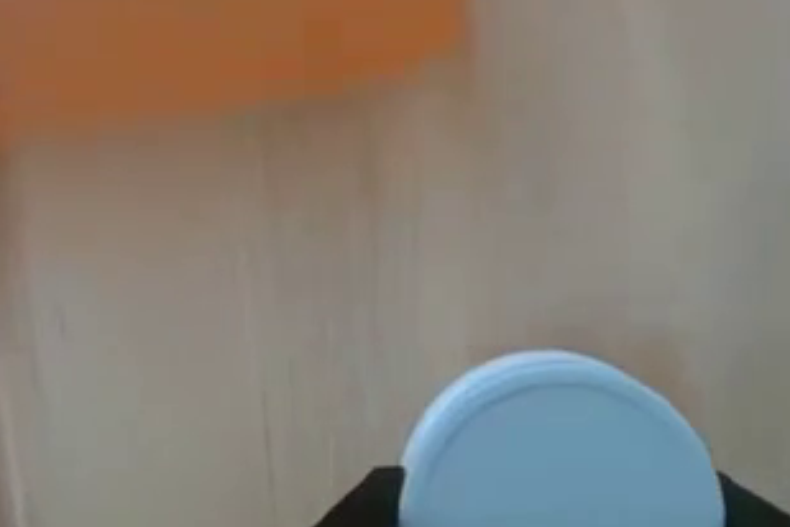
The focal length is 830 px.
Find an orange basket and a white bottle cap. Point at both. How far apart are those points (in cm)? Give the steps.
Orange basket: at (1, 19), depth ≈ 18.0 cm
White bottle cap: at (563, 512), depth ≈ 8.9 cm
Offset across the image ≈ 14.6 cm
Depth offset = 18.0 − 8.9 = 9.1 cm
Total distance = √(offset across the image² + depth offset²) = √(14.6² + 9.1²) = 17.2 cm
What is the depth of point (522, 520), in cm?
8.9
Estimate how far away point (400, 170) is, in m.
0.175
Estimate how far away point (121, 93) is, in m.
0.179
